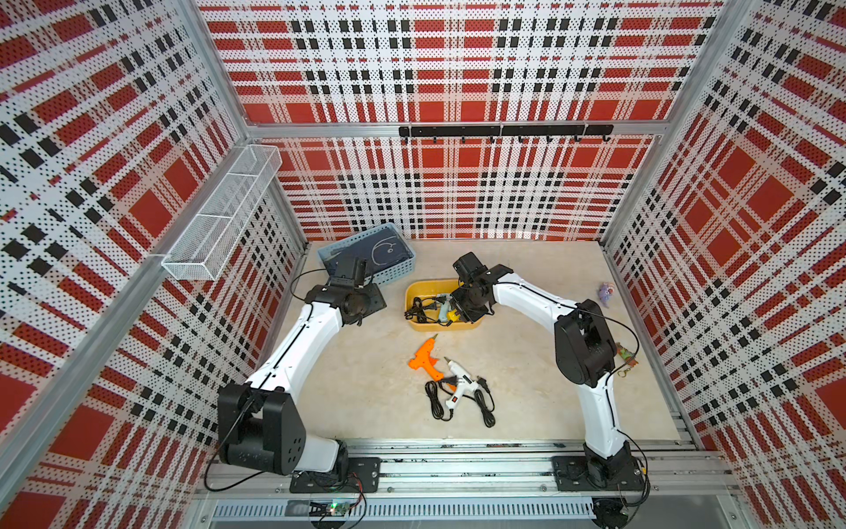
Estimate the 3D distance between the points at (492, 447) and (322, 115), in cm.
100.0
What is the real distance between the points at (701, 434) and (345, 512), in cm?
90.2
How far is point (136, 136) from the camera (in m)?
0.602
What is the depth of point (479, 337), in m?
1.002
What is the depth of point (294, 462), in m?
0.456
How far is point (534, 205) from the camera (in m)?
1.181
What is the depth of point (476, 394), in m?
0.869
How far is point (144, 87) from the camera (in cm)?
62.2
